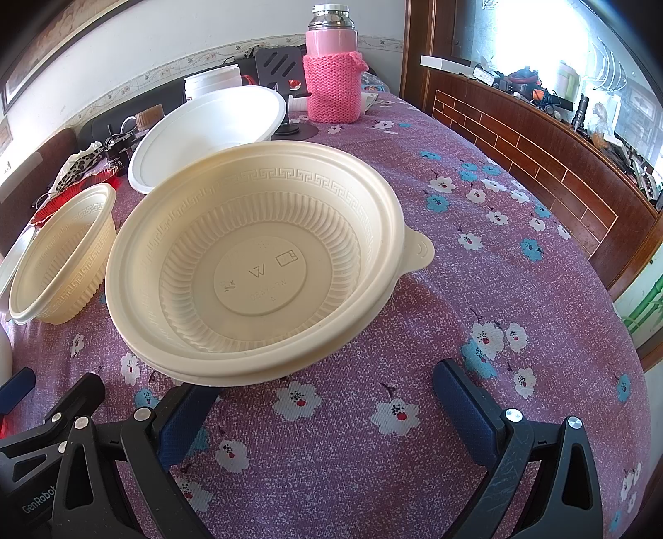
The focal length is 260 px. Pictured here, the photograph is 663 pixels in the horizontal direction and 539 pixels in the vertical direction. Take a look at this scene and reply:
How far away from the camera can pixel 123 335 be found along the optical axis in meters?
0.073

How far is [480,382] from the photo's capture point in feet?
0.349

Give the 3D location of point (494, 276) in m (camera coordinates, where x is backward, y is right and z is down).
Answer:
(-0.146, 0.113, -0.006)

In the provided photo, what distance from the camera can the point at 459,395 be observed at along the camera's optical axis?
83 millimetres

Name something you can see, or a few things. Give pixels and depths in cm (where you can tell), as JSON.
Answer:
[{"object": "wooden rail", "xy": [538, 157]}, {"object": "smaller cream bowl", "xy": [62, 253]}, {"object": "purple flowered cloth", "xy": [497, 257], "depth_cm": 15.7}, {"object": "knitted sleeve", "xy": [333, 66], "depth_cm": 23.0}, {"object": "big white bowl", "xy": [211, 129], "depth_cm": 20.6}]

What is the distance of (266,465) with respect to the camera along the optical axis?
0.087 metres

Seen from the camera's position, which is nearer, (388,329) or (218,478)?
(218,478)

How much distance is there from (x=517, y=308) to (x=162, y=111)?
1.243 feet

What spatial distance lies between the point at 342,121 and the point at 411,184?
17.7 cm

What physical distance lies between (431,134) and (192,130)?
0.291 m

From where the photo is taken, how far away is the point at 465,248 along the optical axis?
0.162m

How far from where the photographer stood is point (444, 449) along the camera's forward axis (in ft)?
0.290

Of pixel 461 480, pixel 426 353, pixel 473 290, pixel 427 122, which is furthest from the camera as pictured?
pixel 427 122

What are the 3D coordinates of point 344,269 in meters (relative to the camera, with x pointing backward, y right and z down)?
(-0.144, 0.010, -0.009)

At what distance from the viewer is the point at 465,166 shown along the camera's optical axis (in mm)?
226

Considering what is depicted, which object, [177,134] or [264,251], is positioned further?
[177,134]

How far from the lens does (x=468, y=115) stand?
0.731 meters

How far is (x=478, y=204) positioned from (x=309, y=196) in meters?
0.153
